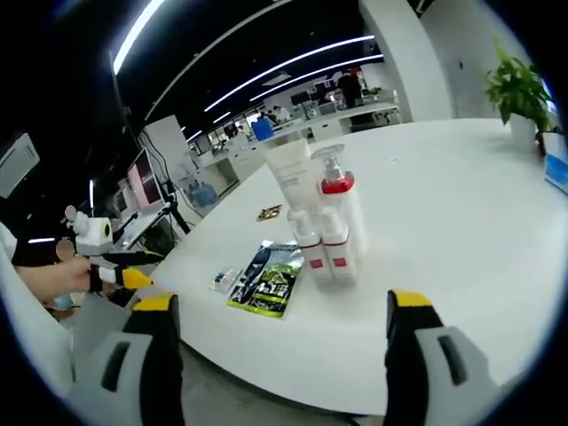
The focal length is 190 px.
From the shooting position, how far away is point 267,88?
14.768 ft

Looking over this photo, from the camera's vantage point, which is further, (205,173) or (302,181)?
(205,173)

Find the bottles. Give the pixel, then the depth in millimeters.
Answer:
[324, 226], 191 millimeters

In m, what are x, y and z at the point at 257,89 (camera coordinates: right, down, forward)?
(-0.720, -3.596, 4.547)

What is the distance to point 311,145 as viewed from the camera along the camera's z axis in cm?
106.4

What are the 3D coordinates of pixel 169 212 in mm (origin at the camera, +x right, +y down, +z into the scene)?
(-436, 1, 622)

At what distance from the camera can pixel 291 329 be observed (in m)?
0.20

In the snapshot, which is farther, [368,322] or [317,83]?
[317,83]

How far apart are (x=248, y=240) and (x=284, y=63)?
476.2cm

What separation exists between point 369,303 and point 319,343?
0.08 meters

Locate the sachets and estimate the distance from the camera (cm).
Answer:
(271,277), 29.3 cm

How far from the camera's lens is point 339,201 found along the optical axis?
0.684ft

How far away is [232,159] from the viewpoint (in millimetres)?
2968

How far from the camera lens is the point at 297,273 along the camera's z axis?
28.2cm

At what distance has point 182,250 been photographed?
537mm

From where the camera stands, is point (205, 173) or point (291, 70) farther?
point (291, 70)

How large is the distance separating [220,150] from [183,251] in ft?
11.49

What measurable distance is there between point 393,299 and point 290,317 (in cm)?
17.0

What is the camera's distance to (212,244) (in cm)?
48.7
